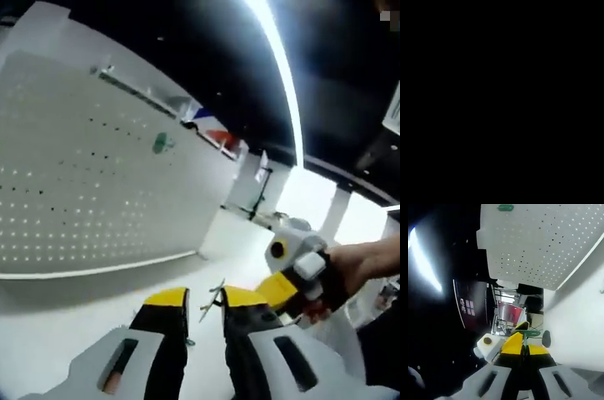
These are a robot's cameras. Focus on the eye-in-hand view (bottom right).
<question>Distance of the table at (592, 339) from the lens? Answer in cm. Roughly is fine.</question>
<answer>13 cm</answer>
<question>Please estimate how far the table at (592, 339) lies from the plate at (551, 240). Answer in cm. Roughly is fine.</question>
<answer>33 cm</answer>
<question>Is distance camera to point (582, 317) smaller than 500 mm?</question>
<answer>yes</answer>
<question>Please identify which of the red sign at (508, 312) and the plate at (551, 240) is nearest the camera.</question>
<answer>the plate</answer>
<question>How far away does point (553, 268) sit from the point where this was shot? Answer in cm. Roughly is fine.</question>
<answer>29 cm</answer>
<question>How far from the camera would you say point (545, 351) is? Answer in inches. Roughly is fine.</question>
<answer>3 in</answer>
